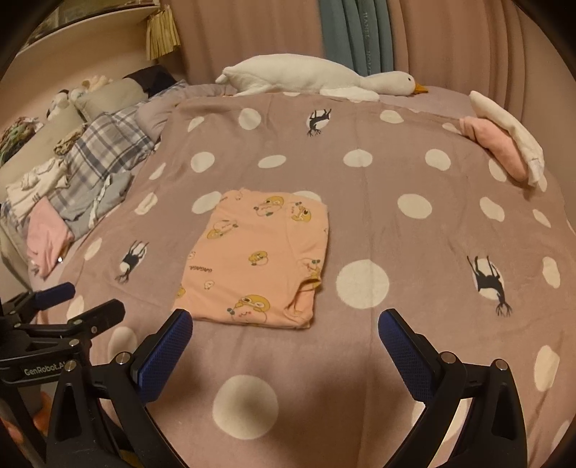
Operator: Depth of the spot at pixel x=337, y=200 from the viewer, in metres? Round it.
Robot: From the lens, the spot at pixel x=337, y=200 is about 0.39 metres away.
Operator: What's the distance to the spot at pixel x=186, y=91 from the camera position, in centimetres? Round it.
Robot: The spot at pixel x=186, y=91 has a depth from the camera of 78 centimetres.
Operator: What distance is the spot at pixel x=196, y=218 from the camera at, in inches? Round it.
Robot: The spot at pixel x=196, y=218 sits 16 inches from the camera.
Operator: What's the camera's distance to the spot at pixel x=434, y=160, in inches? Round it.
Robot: In camera coordinates, the spot at pixel x=434, y=160 has a depth of 17 inches.
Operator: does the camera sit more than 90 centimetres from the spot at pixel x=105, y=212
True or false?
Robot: false
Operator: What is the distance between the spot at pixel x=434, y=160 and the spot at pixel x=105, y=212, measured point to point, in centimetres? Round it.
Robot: A straight line from the spot at pixel x=434, y=160 to the spot at pixel x=105, y=212 would be 92 centimetres long.
